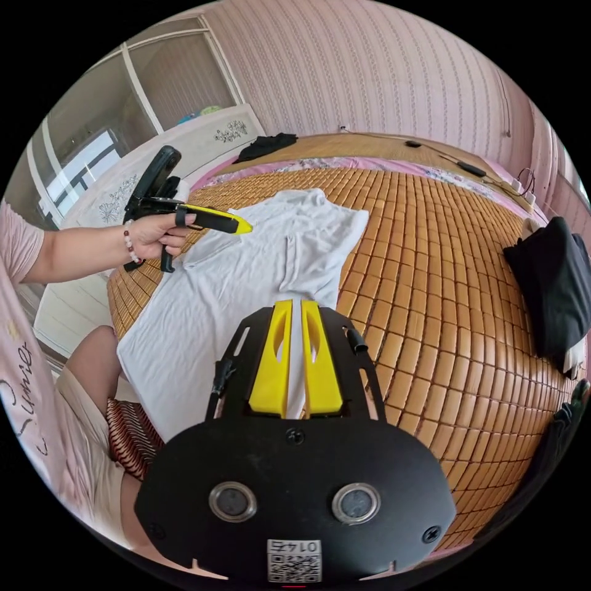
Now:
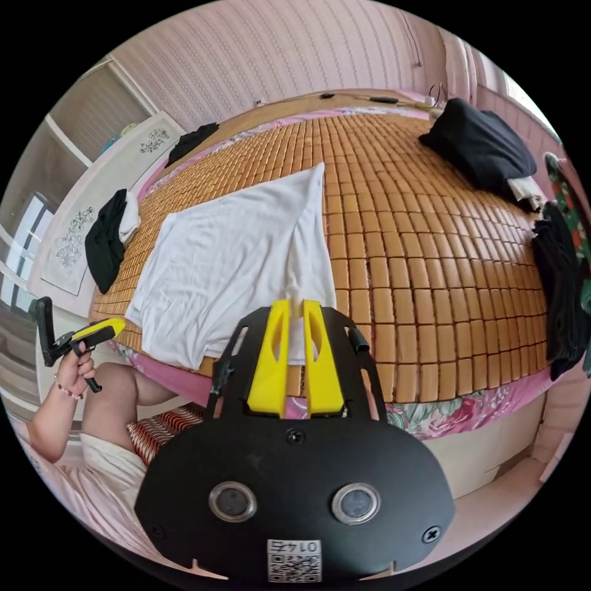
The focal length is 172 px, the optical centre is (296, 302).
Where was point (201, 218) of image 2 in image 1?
[228, 264]
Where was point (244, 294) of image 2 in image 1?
hidden
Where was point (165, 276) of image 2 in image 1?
[175, 313]
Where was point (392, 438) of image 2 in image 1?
on the gripper
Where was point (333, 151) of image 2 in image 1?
[403, 239]
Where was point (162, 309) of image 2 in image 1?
[161, 349]
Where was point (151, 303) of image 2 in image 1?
[155, 333]
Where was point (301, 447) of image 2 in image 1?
on the gripper
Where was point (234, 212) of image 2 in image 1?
[261, 283]
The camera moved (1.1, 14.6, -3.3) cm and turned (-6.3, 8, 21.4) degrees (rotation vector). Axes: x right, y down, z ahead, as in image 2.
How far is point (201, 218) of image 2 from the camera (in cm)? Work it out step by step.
Same point in image 1: (228, 264)
Lens distortion: too large to triangulate
Depth by eye ≈ 33.9 cm
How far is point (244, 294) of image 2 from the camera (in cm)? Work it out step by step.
Same point in image 1: hidden, so can't triangulate
Depth by eye ≈ 22.8 cm
